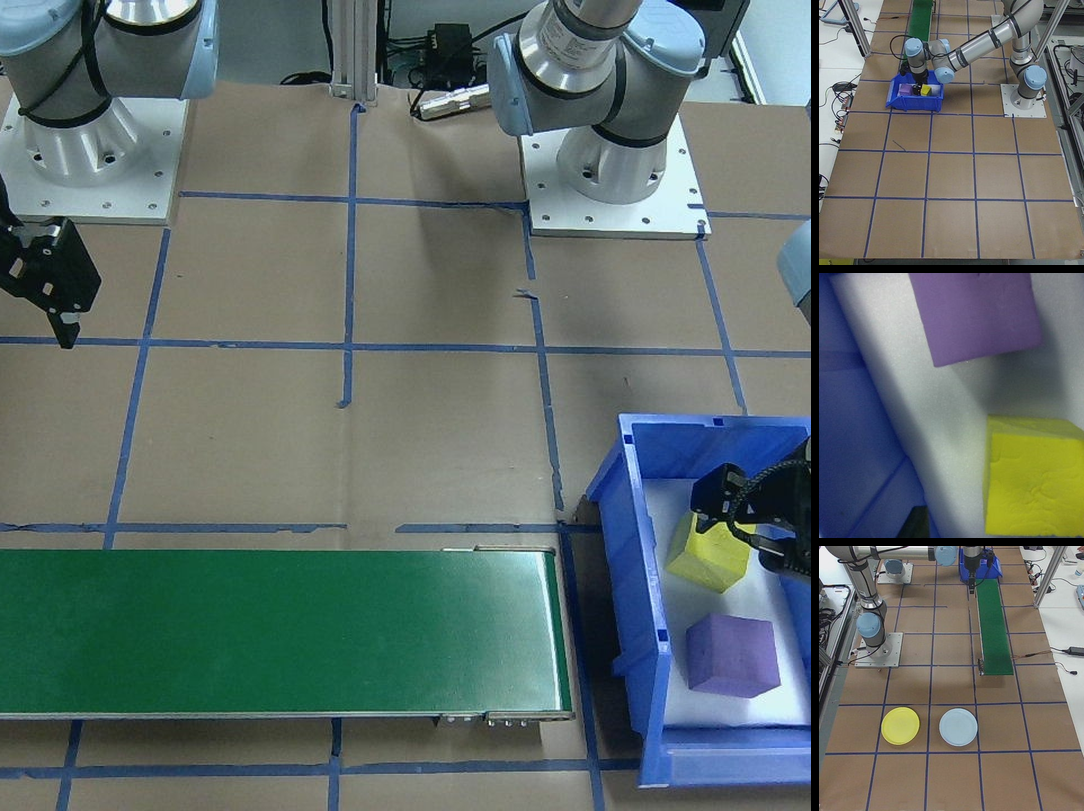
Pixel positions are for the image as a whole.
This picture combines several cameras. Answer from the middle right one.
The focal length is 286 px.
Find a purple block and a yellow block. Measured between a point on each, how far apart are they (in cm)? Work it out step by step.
Purple block: at (974, 307), depth ~ 14.0 cm
Yellow block: at (1038, 476), depth ~ 15.9 cm
Offset in the image plane ~ 9.4 cm
Depth offset = 15.9 - 14.0 = 1.9 cm
Straight-line distance = sqrt(offset in the image plane**2 + depth offset**2) = sqrt(9.4**2 + 1.9**2) = 9.6 cm
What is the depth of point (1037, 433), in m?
0.164
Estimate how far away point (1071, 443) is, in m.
0.157
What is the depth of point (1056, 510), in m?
0.162
